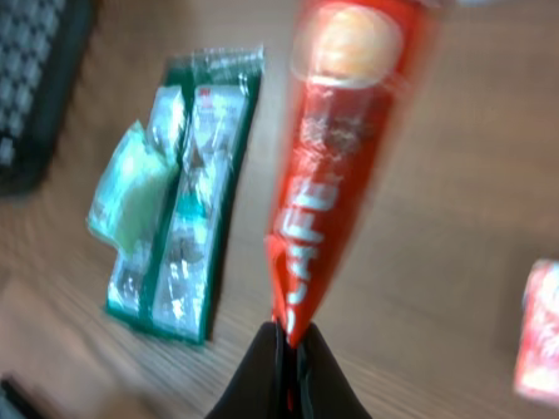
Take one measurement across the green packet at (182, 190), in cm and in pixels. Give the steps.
Real span: about 29.5 cm
Endpoints: (152, 334), (213, 50)
Span in the image = sqrt((213 - 152)^2 + (334 - 50)^2) = 290 px
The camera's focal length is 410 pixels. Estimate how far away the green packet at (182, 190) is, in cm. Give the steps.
Depth = focal length * real span / span in the image = 410 * 29.5 / 290 = 41.7 cm
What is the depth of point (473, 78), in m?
0.29
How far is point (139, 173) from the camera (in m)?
0.39
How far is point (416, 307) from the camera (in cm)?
28.8
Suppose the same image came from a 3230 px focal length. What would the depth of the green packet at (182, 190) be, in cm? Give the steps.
Depth = focal length * real span / span in the image = 3230 * 29.5 / 290 = 328.6 cm
